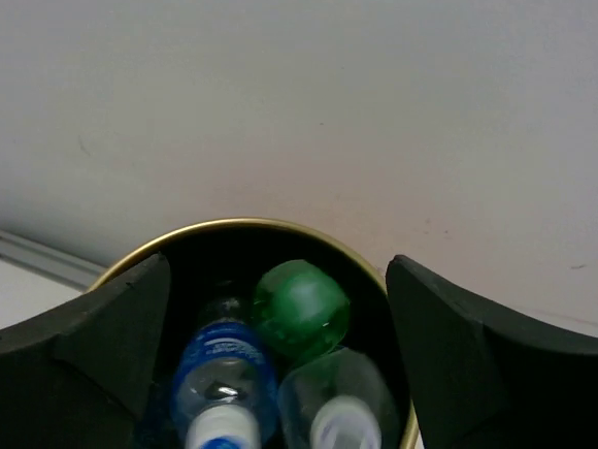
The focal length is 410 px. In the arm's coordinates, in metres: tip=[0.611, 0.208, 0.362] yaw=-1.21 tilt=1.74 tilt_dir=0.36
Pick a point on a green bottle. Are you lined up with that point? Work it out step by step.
Green bottle: at (300, 303)
Where the gripper would land if lowered vertically: (282, 403)
Error right in the image ≈ 0.012 m
Error up in the image ≈ 0.054 m
Image right, in the arm's axes = (cos(yaw), sin(yaw)) = (cos(-1.21), sin(-1.21)) = (0.353, -0.936)
Image up, in the arm's axes = (-sin(yaw), cos(yaw)) = (0.936, 0.353)
Move = error right × image right + error up × image up = 0.012 × (0.353, -0.936) + 0.054 × (0.936, 0.353) = (0.055, 0.008) m
Target = tip + move = (0.611, 0.208) + (0.055, 0.008) = (0.666, 0.216) m
Length of the move = √(0.055² + 0.008²) = 0.056 m
Lined up (within 0.02 m)? 0.056 ≥ 0.02, so no
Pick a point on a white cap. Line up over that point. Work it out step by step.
White cap: at (227, 423)
Where the gripper would land if lowered vertically: (282, 403)
Error right in the image ≈ -0.024 m
Error up in the image ≈ -0.023 m
Image right, in the arm's axes = (cos(yaw), sin(yaw)) = (cos(-1.21), sin(-1.21)) = (0.353, -0.936)
Image up, in the arm's axes = (-sin(yaw), cos(yaw)) = (0.936, 0.353)
Move = error right × image right + error up × image up = -0.024 × (0.353, -0.936) + (-0.023) × (0.936, 0.353) = (-0.030, 0.014) m
Target = tip + move = (0.611, 0.208) + (-0.030, 0.014) = (0.581, 0.222) m
Length of the move = √((-0.030)² + 0.014²) = 0.033 m
Lined up already (within 0.02 m)? 0.033 ≥ 0.02, so no
